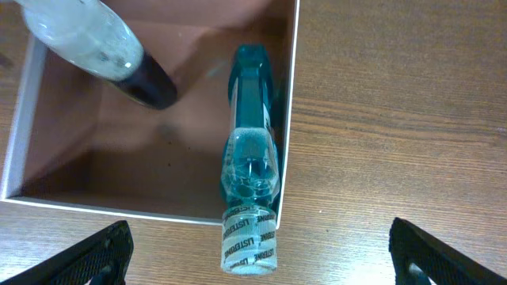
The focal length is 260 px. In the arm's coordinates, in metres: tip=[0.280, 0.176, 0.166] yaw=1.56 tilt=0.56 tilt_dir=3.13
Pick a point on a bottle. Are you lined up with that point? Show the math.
Bottle: at (81, 30)
Going straight down, the gripper lands at: (251, 215)
Gap right in the picture ≈ -0.105 m
Gap up in the picture ≈ 0.110 m
Picture right, in the arm's axes = (cos(yaw), sin(yaw)) = (cos(1.56), sin(1.56)) = (0.011, 1.000)
Picture up, in the arm's axes = (-sin(yaw), cos(yaw)) = (-1.000, 0.011)
Move = gap right × picture right + gap up × picture up = -0.105 × (0.011, 1.000) + 0.110 × (-1.000, 0.011) = (-0.111, -0.104) m
New position = tip + move = (0.280, 0.176) + (-0.111, -0.104) = (0.169, 0.072) m
Distance to move = √((-0.111)² + (-0.104)²) = 0.152 m
Lined up (within 0.02 m)? 0.152 ≥ 0.02, so no
